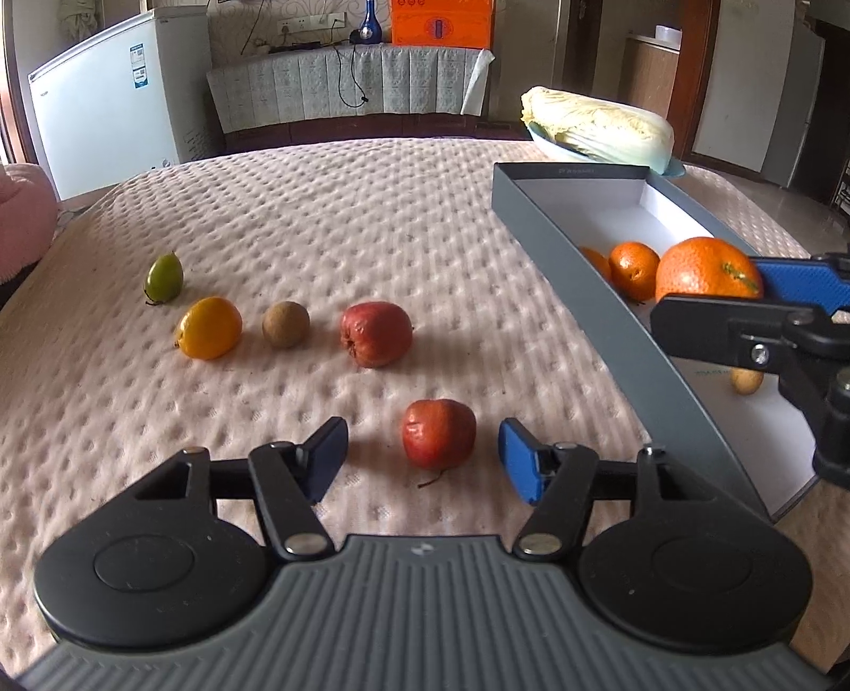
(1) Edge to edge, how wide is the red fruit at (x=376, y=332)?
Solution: 0.035 m
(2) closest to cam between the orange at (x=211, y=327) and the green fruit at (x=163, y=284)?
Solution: The orange
